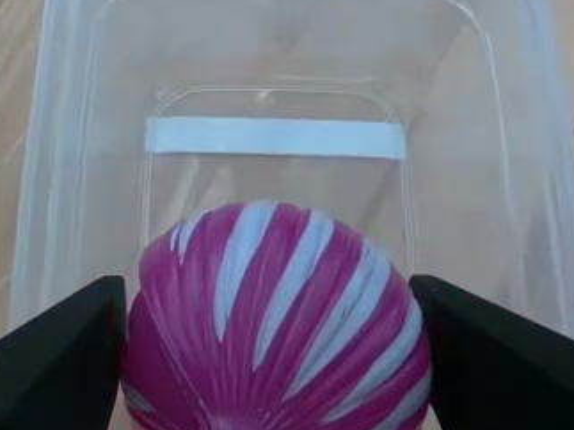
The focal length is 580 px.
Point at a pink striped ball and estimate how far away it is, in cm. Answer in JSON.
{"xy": [279, 363], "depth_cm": 8.2}
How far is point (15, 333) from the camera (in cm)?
8.0
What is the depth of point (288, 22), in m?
0.191
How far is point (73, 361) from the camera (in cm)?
7.8
